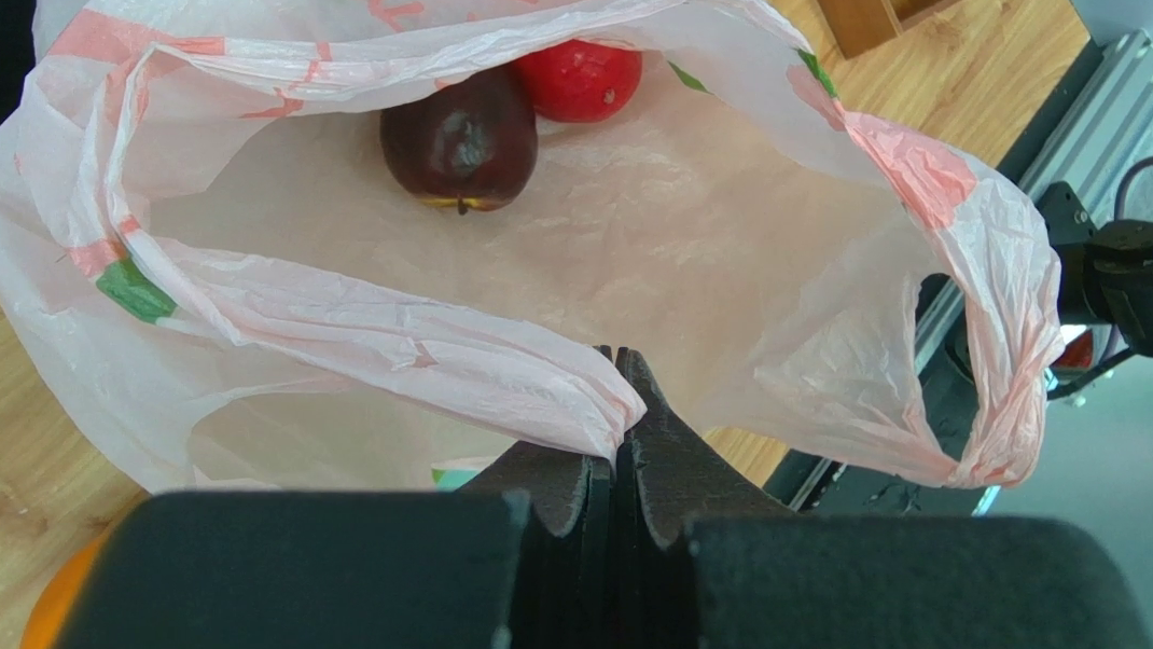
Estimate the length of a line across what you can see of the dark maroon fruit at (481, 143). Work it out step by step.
Real span ≈ 7.2 cm
Edges: (393, 178), (535, 122)
Span in pixels = √((535 − 393)² + (178 − 122)²) = 153 px
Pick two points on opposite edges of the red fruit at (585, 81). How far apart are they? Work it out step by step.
Real span ≈ 6.1 cm
Edges: (522, 81), (639, 81)
Span in pixels = 639 − 522 = 117 px
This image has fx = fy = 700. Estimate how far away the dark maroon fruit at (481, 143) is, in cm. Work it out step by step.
Depth = focal length × real span ÷ span in pixels = 700 × 7.2 ÷ 153 = 32.9 cm
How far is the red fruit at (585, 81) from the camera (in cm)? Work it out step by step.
Depth = focal length × real span ÷ span in pixels = 700 × 6.1 ÷ 117 = 36.5 cm
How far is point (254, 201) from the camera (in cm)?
33.6
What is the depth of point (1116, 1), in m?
0.664
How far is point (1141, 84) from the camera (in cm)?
65.8
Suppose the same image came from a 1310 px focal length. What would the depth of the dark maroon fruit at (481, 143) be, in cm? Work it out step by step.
Depth = focal length × real span ÷ span in pixels = 1310 × 7.2 ÷ 153 = 61.6 cm
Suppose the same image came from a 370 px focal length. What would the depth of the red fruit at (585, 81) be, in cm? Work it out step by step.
Depth = focal length × real span ÷ span in pixels = 370 × 6.1 ÷ 117 = 19.3 cm
